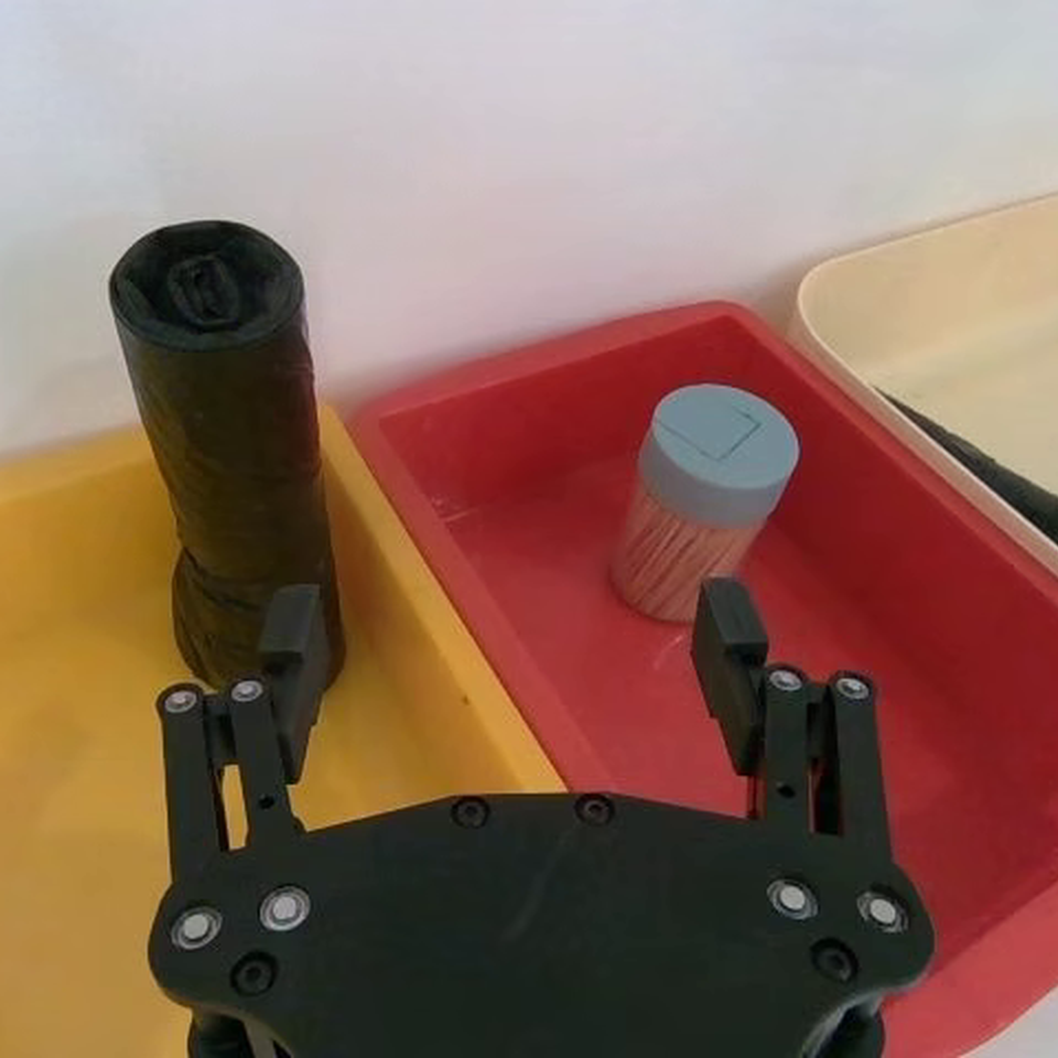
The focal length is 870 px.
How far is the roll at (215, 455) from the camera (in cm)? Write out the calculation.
Actual size ≈ 3.9 cm
Endpoints: (157, 462), (319, 443)
Apparent size = √((319 − 157)² + (462 − 443)²) = 163 px
Distance from the camera = focal length × actual size ÷ apparent size = 870 × 3.9 ÷ 163 = 20.8 cm
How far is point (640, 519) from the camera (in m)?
0.315
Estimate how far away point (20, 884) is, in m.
0.258
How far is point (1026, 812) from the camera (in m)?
0.296
